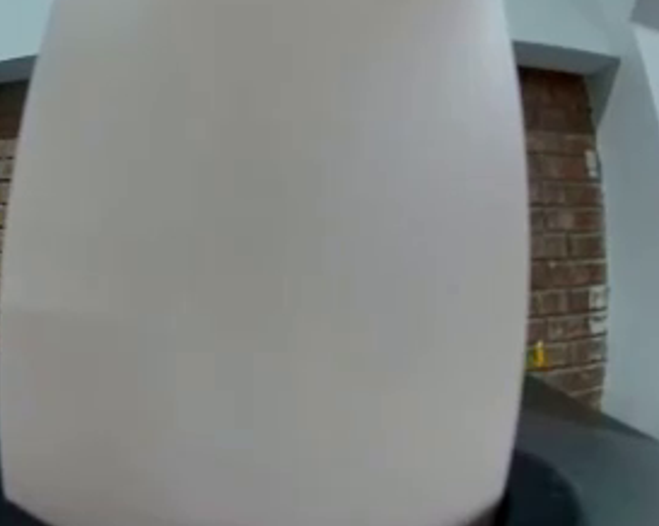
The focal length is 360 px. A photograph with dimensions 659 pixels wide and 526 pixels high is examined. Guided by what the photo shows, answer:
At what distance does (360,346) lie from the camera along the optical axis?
57 mm

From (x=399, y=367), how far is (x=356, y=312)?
0.011 m

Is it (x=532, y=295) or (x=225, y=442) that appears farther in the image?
(x=532, y=295)

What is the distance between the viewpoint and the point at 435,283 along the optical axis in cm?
5.9

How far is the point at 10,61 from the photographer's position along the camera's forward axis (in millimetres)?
531

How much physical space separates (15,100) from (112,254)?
3.408 feet

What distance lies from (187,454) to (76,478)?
0.021 m

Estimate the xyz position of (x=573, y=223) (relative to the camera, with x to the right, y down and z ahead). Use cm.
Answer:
(58.2, -7.6, 81.7)

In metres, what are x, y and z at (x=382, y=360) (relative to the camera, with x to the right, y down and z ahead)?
(0.008, 0.015, 0.058)

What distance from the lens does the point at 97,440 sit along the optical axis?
5.1 centimetres

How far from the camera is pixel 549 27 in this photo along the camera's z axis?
2.136ft

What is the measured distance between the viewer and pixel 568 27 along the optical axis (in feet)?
2.157

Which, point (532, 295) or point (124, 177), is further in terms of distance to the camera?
point (532, 295)

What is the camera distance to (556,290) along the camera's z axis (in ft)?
2.672

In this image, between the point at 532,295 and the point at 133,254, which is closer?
the point at 133,254

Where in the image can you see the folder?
[266,211]

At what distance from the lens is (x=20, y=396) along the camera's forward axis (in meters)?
0.048
